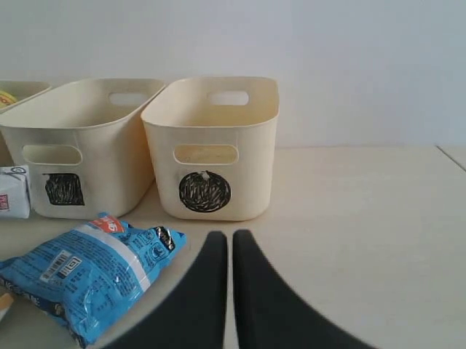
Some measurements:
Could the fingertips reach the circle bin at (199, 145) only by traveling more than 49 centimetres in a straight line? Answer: No.
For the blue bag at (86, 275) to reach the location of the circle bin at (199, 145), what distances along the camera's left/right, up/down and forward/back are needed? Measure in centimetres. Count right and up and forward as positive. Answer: (9.5, 12.4, 9.6)
